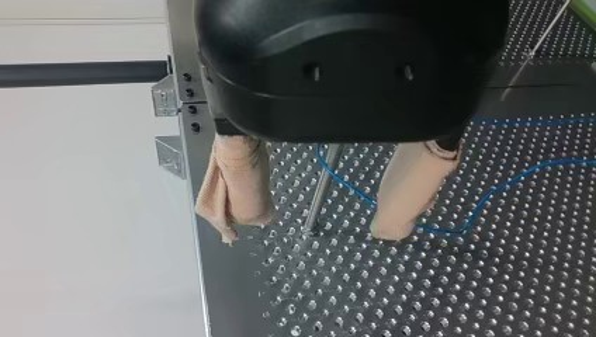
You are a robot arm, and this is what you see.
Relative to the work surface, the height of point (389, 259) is 0.0 cm.
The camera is 37.7 cm above the work surface.
